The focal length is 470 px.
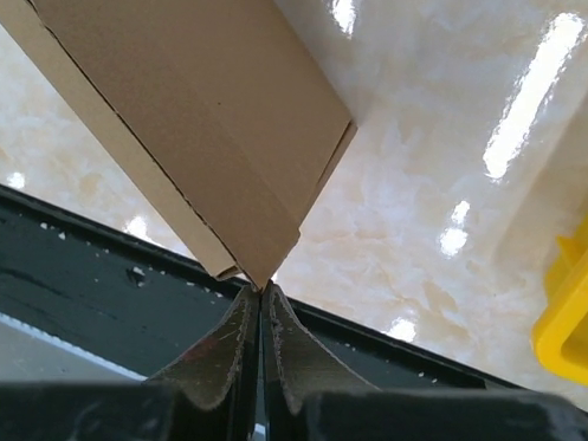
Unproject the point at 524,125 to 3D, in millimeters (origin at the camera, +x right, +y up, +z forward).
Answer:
(119, 49, 244)

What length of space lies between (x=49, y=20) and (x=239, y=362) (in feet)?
0.325

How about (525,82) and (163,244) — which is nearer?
(525,82)

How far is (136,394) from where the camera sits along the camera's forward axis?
3.2cm

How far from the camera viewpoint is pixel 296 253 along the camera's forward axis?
313mm

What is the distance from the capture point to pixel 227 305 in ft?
1.131

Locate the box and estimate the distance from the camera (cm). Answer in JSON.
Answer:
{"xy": [168, 96], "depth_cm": 13.5}

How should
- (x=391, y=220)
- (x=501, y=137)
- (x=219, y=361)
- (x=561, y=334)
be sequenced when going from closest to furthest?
(x=219, y=361) < (x=561, y=334) < (x=501, y=137) < (x=391, y=220)

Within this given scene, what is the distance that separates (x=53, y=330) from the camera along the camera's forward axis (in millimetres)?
399

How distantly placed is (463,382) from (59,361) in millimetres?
350

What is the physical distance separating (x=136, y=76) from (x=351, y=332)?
0.831ft

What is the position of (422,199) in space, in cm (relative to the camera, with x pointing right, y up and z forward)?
(7.5, 1.2, 27.5)

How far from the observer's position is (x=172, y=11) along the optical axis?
0.156 meters

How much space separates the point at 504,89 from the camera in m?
0.239

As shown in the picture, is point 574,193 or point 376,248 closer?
point 574,193

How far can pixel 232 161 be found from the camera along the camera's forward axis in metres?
0.147

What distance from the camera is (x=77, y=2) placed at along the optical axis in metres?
0.123

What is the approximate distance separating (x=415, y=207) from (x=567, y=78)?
9.9cm
